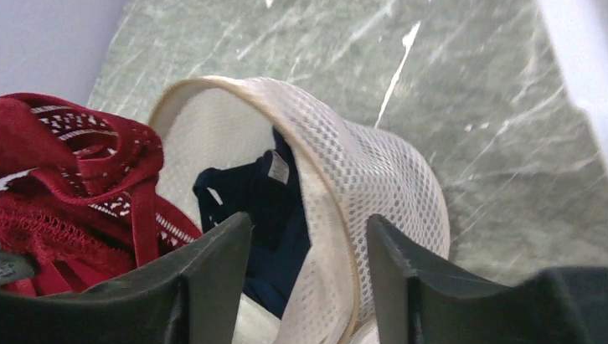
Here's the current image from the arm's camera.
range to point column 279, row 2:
0.39 meters.
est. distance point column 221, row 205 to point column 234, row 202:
0.01 meters.
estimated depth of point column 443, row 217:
0.24 meters.
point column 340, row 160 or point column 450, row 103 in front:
Point column 340, row 160.
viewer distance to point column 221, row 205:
0.27 meters.
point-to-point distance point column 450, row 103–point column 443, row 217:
0.09 meters.
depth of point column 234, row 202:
0.27 meters.
